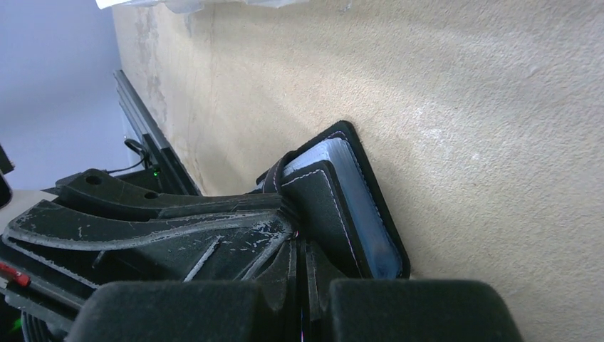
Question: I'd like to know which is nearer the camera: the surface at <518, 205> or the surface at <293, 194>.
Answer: The surface at <518, 205>.

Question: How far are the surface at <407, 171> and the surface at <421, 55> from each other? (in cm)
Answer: 4.4 cm.

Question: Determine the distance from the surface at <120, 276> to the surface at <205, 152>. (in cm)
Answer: 18.3 cm.

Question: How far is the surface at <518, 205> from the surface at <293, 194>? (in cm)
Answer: 9.2 cm.

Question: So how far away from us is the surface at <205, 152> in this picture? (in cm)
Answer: 31.3 cm.

